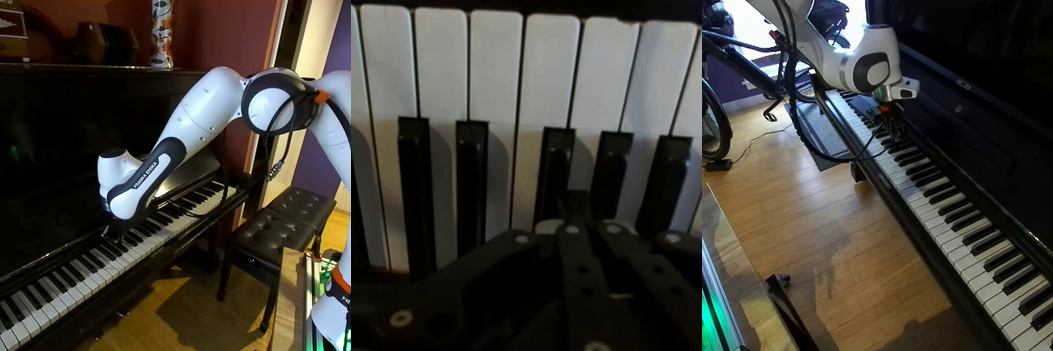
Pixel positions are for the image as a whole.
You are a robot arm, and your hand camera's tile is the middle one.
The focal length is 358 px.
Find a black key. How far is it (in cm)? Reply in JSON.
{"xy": [556, 160], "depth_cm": 16.7}
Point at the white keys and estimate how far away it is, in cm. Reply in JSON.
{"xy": [548, 68], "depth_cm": 15.6}
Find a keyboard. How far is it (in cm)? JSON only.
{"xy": [493, 96], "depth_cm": 16.4}
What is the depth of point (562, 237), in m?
0.122
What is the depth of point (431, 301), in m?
0.091
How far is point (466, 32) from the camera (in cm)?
15.2
